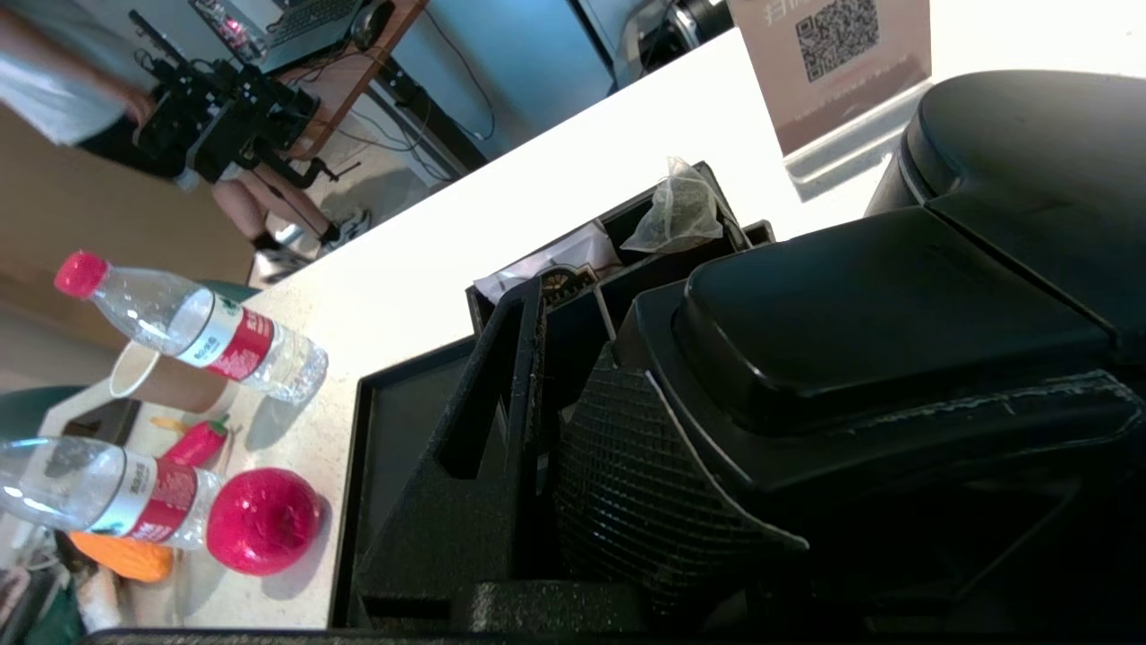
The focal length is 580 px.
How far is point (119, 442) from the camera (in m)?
0.696
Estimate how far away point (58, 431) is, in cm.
79.3
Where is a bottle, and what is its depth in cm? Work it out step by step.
Location: (165, 310)
Endpoints: (177, 358), (206, 287)
Size in pixels = √((206 - 177)² + (358 - 287)²) = 77 px
Real size ≈ 6.2 cm
Depth = focal length × real size / size in pixels = 580 × 6.2 / 77 = 46.7 cm
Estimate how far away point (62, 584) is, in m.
0.570
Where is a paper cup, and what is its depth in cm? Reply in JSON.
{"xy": [153, 379], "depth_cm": 55.9}
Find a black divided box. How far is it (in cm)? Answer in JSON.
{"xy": [404, 392], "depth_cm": 49.6}
